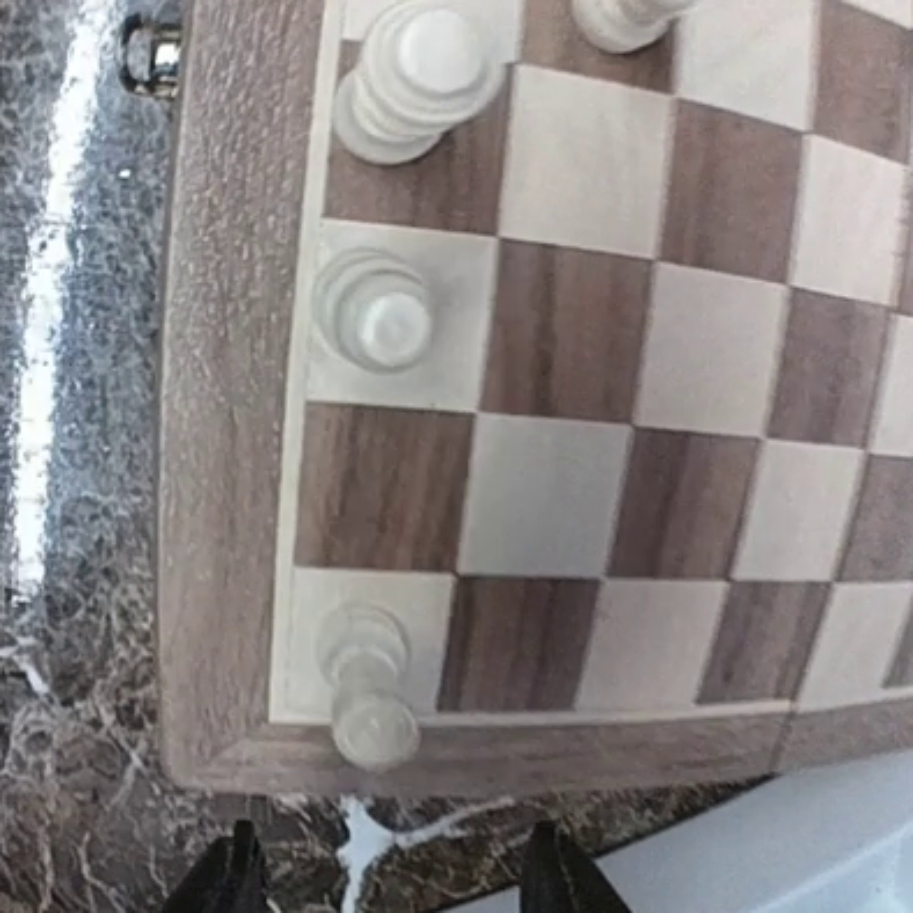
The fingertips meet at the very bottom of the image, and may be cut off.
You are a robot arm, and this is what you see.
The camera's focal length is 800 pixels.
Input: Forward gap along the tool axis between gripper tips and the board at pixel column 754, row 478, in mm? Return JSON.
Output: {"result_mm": 71}
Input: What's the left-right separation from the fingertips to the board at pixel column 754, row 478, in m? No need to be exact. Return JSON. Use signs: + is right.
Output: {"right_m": 0.07}
